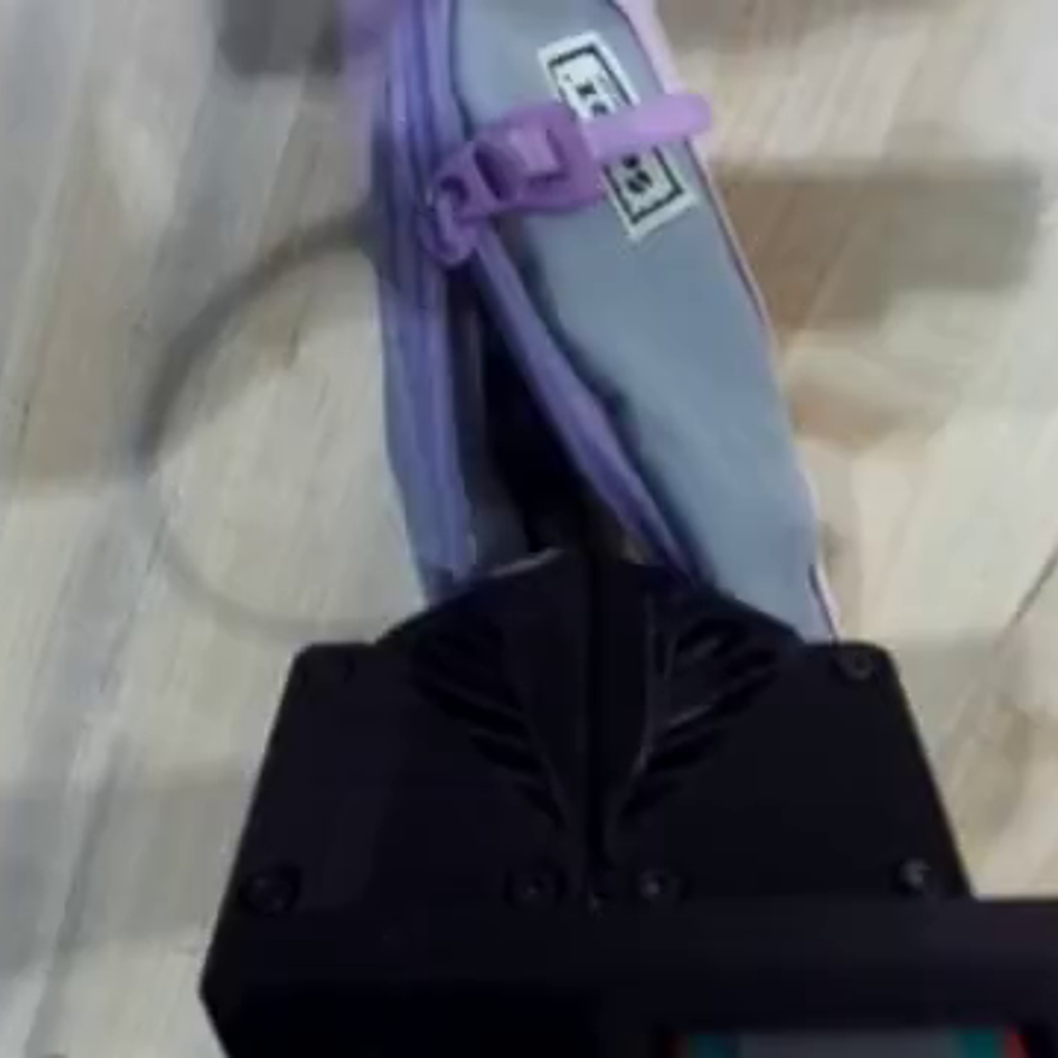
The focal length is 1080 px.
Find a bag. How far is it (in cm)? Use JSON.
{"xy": [574, 318], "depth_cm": 19.5}
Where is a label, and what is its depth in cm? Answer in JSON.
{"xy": [650, 195], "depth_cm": 21.4}
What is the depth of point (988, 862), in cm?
32.3
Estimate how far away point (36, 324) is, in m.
0.288
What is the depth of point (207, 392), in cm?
29.1
